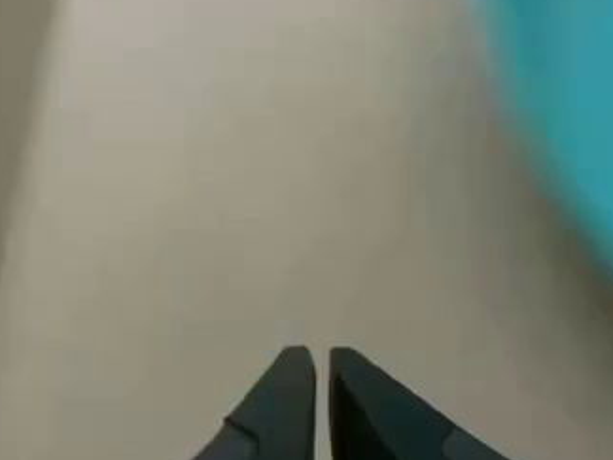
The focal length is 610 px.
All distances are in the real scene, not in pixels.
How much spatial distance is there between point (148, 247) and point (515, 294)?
98 millimetres

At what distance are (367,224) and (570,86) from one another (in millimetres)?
65

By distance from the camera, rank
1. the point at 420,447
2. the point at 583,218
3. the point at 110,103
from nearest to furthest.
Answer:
the point at 420,447, the point at 583,218, the point at 110,103

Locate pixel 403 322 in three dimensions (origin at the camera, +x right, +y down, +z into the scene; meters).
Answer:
(0.025, 0.024, 0.159)

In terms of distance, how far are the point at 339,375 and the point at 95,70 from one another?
135 mm

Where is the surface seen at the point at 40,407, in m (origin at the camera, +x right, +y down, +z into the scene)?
(-0.068, 0.046, 0.151)

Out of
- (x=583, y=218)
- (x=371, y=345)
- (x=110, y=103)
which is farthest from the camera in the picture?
(x=110, y=103)

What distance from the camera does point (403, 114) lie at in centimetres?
17.8

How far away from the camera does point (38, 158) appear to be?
17.5 cm

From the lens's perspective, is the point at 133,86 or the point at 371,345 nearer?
the point at 371,345

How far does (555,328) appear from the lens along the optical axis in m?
0.158

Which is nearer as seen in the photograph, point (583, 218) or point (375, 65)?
point (583, 218)

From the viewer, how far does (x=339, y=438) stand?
0.089m

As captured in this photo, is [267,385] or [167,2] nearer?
[267,385]

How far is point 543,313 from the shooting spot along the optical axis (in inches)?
6.27

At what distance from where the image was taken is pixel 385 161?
0.174 meters

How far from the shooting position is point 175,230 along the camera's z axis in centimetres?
16.7

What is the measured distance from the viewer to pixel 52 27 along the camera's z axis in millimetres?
187

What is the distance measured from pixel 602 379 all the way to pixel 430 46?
10.4 cm

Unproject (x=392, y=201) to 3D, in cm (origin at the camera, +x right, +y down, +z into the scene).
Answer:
(2.3, -0.7, 17.0)

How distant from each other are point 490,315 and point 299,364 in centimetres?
8.0

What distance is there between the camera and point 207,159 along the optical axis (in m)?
0.174
